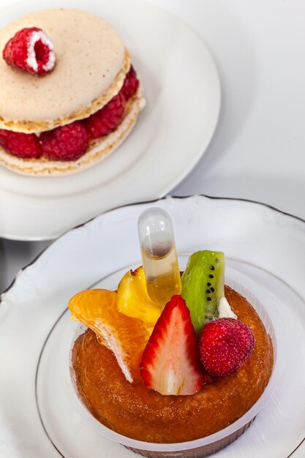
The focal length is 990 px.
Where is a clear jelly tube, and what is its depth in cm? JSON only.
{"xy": [159, 254], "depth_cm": 39.1}
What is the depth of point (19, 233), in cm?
49.8
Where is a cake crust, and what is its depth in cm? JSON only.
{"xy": [170, 410], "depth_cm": 38.7}
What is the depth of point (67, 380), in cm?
43.4
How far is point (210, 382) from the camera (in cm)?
38.9
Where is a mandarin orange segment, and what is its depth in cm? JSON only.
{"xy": [112, 328], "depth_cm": 39.6}
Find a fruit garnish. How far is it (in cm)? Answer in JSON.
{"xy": [172, 353], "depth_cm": 37.6}
